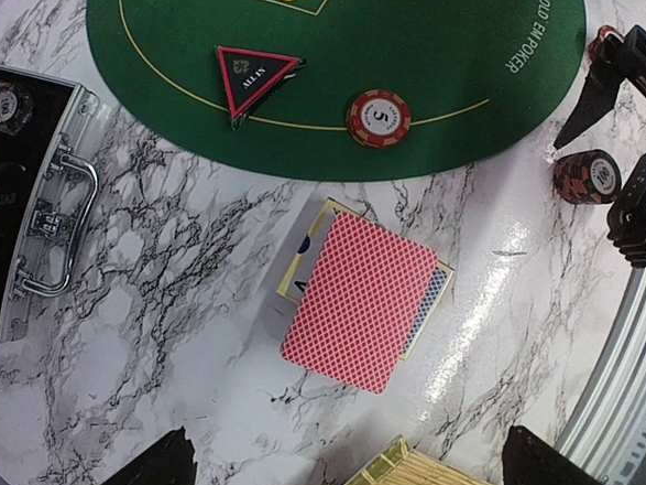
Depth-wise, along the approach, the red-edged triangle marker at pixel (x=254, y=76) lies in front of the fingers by 195 mm.
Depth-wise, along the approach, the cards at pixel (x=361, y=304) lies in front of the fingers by 113 mm.
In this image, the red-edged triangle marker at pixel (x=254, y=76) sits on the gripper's left.
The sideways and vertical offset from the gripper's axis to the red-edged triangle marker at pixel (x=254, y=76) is 62 mm to the left and 107 mm up.
